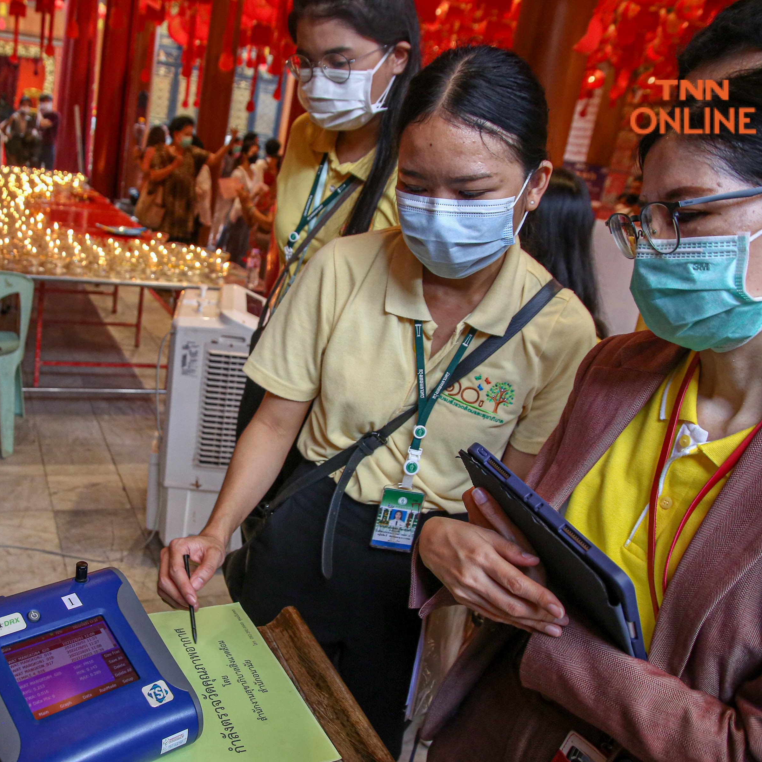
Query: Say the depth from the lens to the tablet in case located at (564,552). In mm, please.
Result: 752mm
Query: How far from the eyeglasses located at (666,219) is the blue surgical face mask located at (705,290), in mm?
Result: 68mm
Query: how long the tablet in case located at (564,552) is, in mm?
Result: 213mm
